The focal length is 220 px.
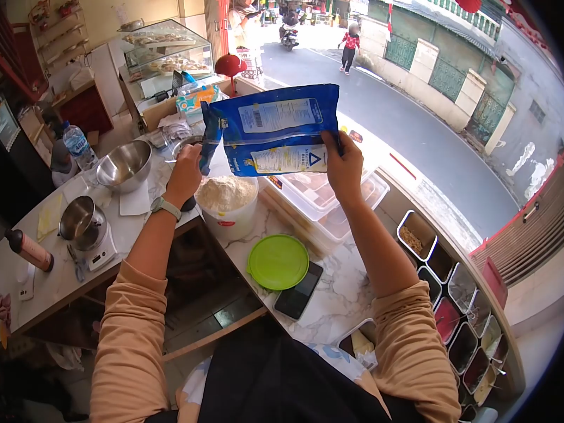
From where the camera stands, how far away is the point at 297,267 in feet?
1.85

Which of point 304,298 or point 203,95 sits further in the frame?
point 203,95

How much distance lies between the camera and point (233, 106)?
0.37 metres

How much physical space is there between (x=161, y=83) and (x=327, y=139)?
1.24 meters

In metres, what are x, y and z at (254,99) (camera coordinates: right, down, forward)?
(-0.043, -0.192, 0.335)

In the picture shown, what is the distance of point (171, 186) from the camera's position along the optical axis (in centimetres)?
37.2

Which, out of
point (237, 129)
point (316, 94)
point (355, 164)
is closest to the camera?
point (316, 94)

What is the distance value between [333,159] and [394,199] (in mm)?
482

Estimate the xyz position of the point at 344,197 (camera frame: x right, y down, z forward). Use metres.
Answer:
(0.100, -0.021, 0.335)

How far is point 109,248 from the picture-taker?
505 mm

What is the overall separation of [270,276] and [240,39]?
7.223 ft

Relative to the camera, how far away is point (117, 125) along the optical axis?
2.04 metres

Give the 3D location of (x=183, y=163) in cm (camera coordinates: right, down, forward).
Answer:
(-18.6, -9.2, 37.4)

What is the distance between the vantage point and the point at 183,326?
42.98 inches

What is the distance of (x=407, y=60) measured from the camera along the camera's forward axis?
4655 millimetres

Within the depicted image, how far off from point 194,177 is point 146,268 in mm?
197

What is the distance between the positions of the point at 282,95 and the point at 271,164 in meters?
0.15

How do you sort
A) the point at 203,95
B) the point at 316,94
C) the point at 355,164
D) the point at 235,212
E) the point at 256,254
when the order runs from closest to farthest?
the point at 316,94 < the point at 355,164 < the point at 235,212 < the point at 256,254 < the point at 203,95

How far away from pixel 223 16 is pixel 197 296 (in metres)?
2.92

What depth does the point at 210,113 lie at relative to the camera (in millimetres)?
386

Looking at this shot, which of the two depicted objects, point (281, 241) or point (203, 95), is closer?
point (281, 241)

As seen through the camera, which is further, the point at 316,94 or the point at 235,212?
the point at 235,212

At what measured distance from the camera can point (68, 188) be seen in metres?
0.60
